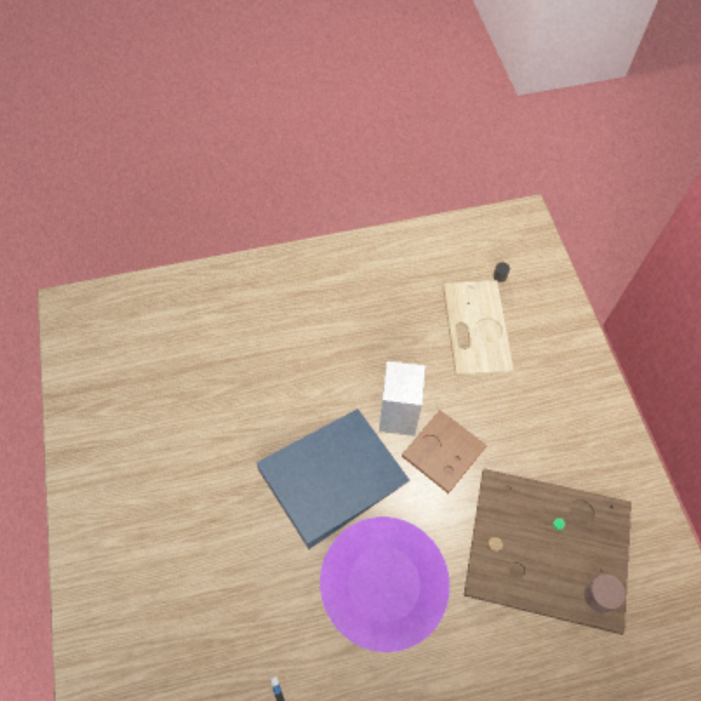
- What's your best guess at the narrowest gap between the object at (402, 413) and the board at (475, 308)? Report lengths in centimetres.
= 7.0
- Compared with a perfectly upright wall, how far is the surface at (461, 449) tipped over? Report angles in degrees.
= 89
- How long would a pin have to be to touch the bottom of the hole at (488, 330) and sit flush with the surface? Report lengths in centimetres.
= 0.6
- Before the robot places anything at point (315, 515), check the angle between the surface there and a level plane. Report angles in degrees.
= 13
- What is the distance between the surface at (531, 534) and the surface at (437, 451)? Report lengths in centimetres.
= 16.8
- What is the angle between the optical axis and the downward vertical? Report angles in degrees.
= 26
